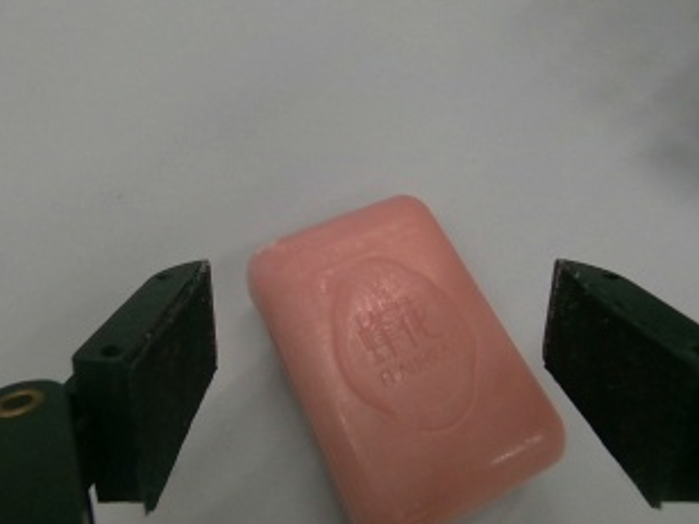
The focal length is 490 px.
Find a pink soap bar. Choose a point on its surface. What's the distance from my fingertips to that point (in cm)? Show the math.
Where the fingertips would meet: pixel (371, 296), depth ~ 11.4 cm
Pink soap bar: pixel (436, 427), depth ~ 10.7 cm
Ahead = object depth - fingertip depth = 10.7 - 11.4 = -0.7 cm
Right of the fingertips ~ 1.4 cm
Down from the fingertips ~ 2.8 cm
Distance = sqrt(ahead**2 + right**2 + down**2) = sqrt((-0.7)**2 + 1.4**2 + 2.8**2) = 3.2 cm
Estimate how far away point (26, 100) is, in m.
0.175
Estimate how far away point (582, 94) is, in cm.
18.9
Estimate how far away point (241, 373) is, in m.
0.137
